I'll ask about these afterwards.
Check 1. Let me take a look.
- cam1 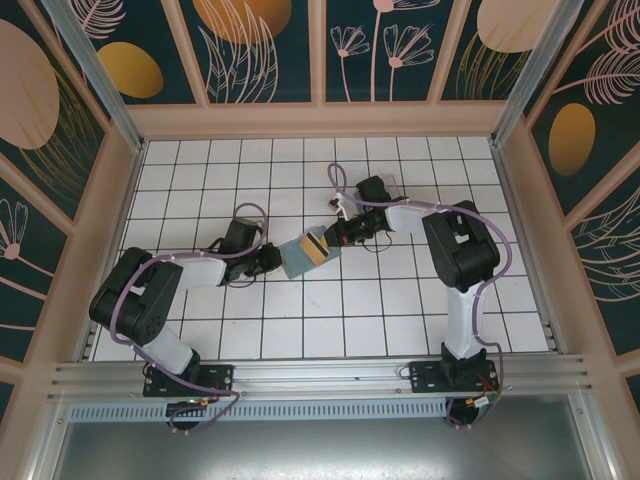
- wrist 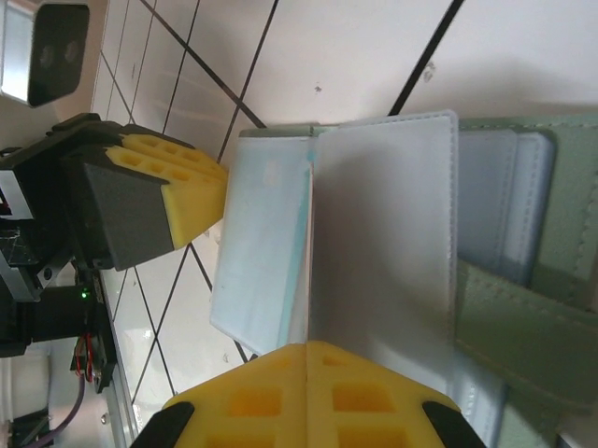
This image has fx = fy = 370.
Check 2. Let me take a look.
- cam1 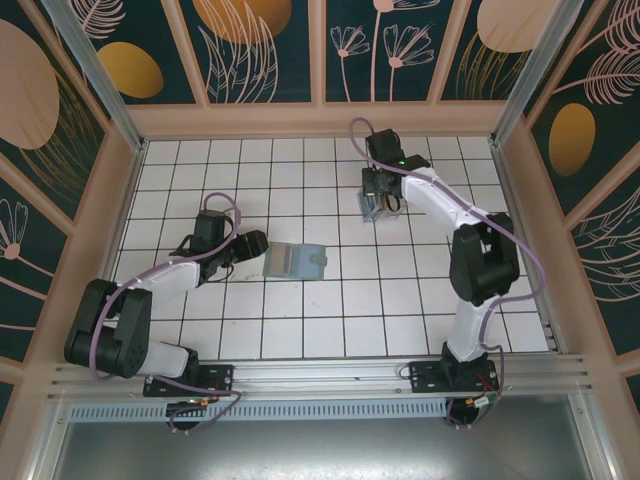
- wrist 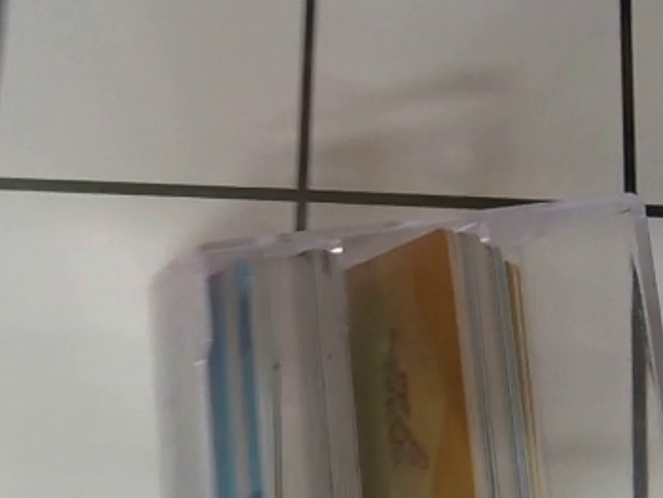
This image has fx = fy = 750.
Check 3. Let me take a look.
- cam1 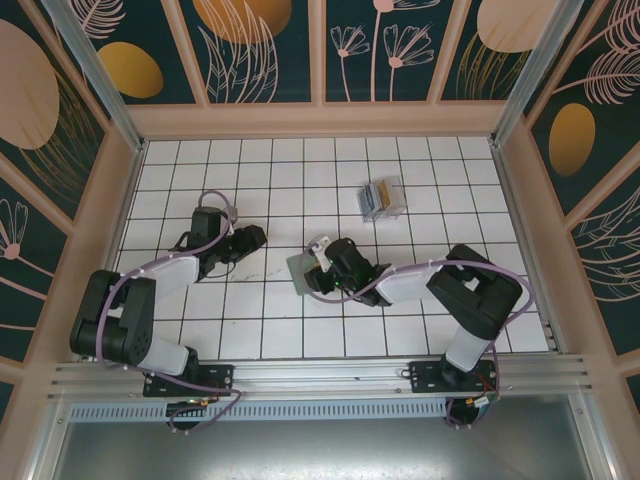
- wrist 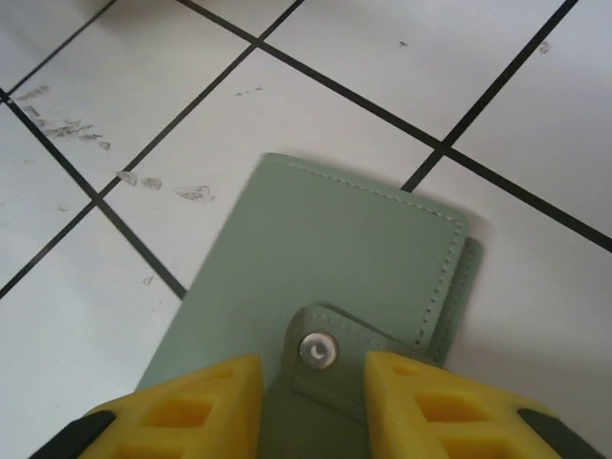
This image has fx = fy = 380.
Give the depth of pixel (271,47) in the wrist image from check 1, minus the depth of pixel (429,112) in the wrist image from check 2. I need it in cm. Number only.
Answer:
-5.7
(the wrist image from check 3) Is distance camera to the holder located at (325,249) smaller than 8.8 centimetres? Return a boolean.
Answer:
False
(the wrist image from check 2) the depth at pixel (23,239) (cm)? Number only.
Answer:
22.1
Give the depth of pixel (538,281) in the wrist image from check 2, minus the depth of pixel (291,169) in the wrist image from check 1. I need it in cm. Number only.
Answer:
8.7
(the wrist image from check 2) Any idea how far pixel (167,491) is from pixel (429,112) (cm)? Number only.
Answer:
13.9
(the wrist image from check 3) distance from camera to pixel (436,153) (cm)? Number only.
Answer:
13.4
